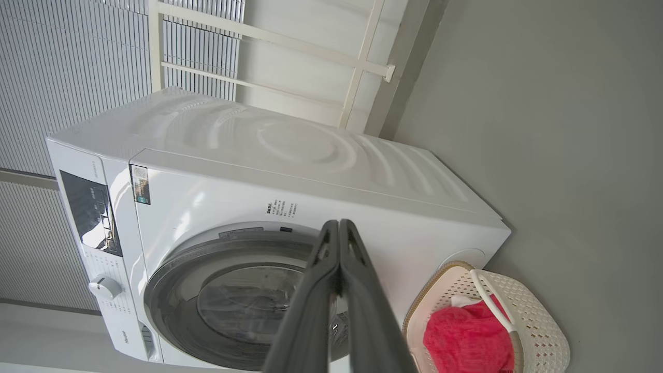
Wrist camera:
- the basket at column 539, row 320 distance from viewpoint (centimetres): 38
- depth to the control panel at column 88, row 213 (centimetres): 41
- pixel column 572, row 248 z-depth (centimetres): 41
- true distance pixel column 572, row 248 to the control panel at column 88, row 213 (centimetres): 80
- pixel column 527, row 266 camera range (centimetres): 48
- pixel column 176, row 336 depth from viewpoint (centimetres): 52
- pixel column 395, row 253 distance from the basket at column 539, row 320 (centimetres): 24
- farther one between pixel column 395, row 253 and pixel column 418, row 301: pixel column 418, row 301
